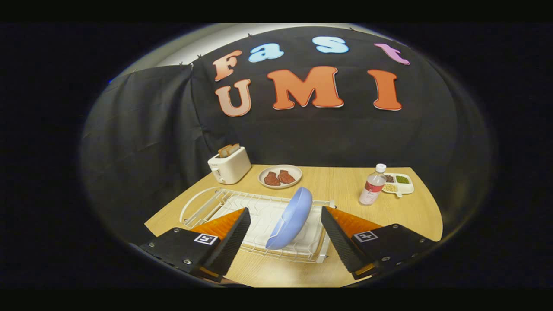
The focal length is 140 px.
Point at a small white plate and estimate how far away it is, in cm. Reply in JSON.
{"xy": [294, 172], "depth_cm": 63.9}
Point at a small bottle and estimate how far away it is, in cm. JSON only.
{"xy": [375, 182], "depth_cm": 32.9}
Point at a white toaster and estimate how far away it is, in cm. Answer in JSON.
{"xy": [229, 167], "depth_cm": 58.8}
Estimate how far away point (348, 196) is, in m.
0.45
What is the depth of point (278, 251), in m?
0.29
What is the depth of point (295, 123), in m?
0.65
